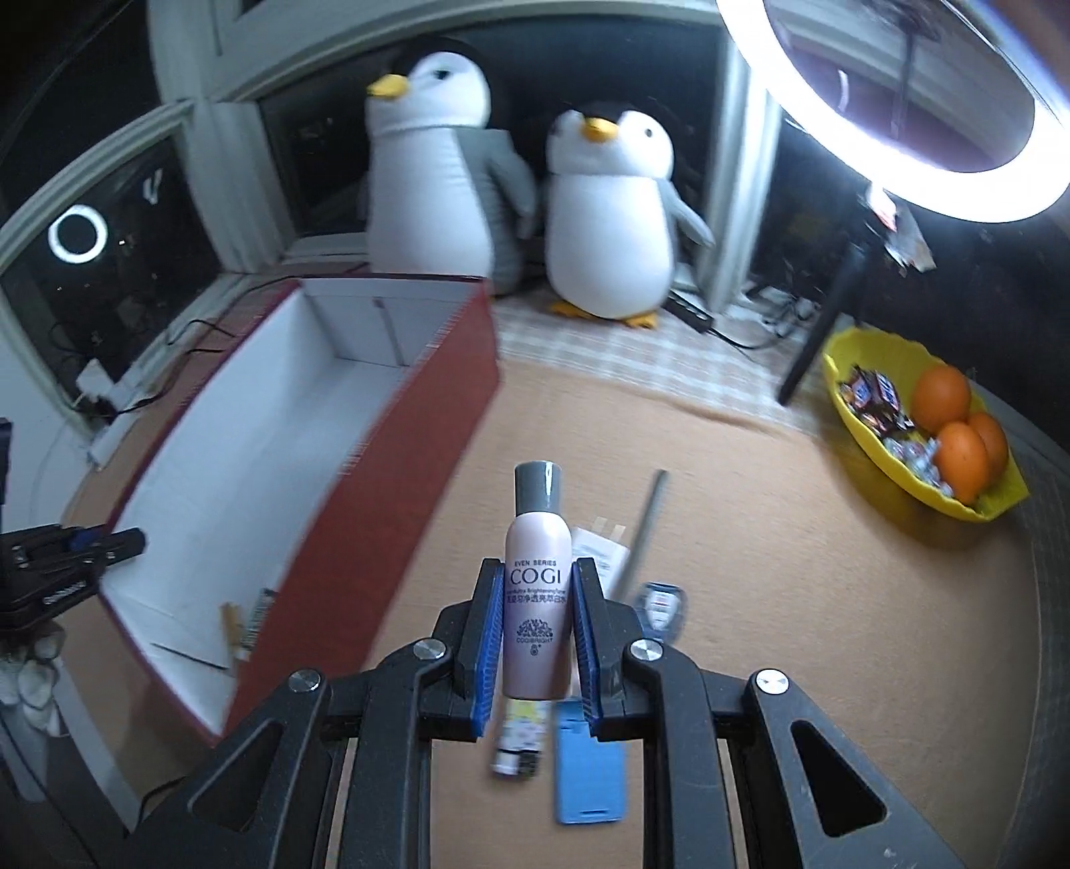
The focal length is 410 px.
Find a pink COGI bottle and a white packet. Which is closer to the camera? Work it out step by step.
Pink COGI bottle: at (537, 589), depth ≈ 10.7 cm
White packet: at (606, 552), depth ≈ 23.1 cm
Depths: 10.7 < 23.1
Closer: pink COGI bottle
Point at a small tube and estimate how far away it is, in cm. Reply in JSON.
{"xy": [522, 736], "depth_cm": 18.5}
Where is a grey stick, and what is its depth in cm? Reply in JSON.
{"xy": [646, 529], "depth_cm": 26.2}
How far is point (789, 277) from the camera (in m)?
0.30
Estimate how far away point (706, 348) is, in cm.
36.3
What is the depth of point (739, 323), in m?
0.38
